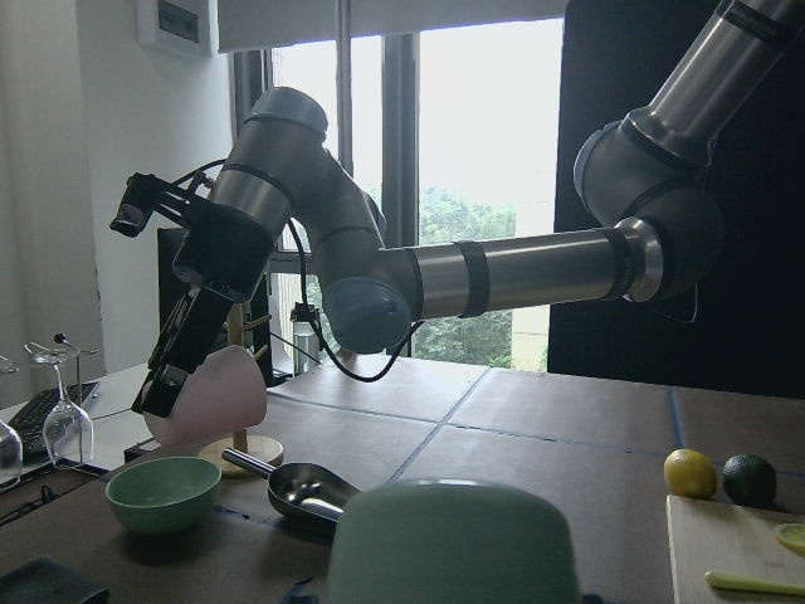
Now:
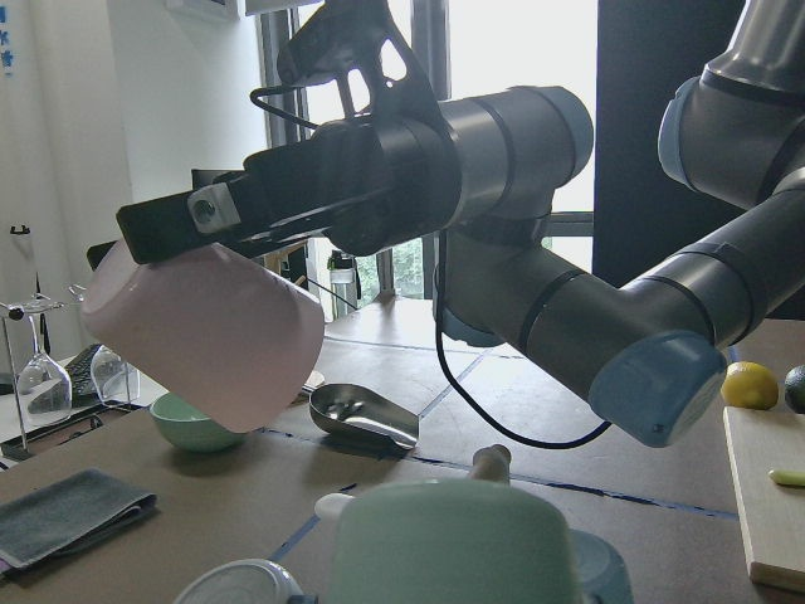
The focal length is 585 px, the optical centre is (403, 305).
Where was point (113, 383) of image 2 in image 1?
[65, 441]
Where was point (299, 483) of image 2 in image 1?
[255, 575]
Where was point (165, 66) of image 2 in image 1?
[134, 101]
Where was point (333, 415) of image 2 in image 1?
[291, 496]
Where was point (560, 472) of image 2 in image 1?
hidden
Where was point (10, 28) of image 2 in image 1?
out of view
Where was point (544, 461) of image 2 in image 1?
hidden
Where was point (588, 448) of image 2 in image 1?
hidden
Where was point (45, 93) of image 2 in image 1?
[9, 123]
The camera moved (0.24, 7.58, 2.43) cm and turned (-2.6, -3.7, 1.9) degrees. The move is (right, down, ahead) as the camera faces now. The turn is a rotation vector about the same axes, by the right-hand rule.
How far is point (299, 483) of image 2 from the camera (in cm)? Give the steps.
Same point in image 1: (255, 575)
Lens distortion: small
Corrected for the turn = (255, 575) rotated by (2.6, 3.7, -1.9) degrees = (305, 544)
Parallax in y = 544 − 483 = 61 px
Pixels from centre = 544 − 305 = 239 px
Depth = (focal length × move down − pixels from centre × move ahead) ÷ parallax = (585 × 7.58 − 239 × 2.43) ÷ 61 = (4434.3 − 580.77) ÷ 61 = 3853.53 ÷ 61 = 63.2 cm
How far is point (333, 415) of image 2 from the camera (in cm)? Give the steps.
Same point in image 1: (291, 496)
Lens distortion: small
Corrected for the turn = (291, 496) rotated by (2.6, 3.7, -1.9) degrees = (337, 468)
Parallax in y = 468 − 415 = 53 px
Pixels from centre = 468 − 305 = 163 px
Depth = (focal length × move down − pixels from centre × move ahead) ÷ parallax = (585 × 7.58 − 163 × 2.43) ÷ 53 = (4434.3 − 396.09) ÷ 53 = 4038.21 ÷ 53 = 76.2 cm
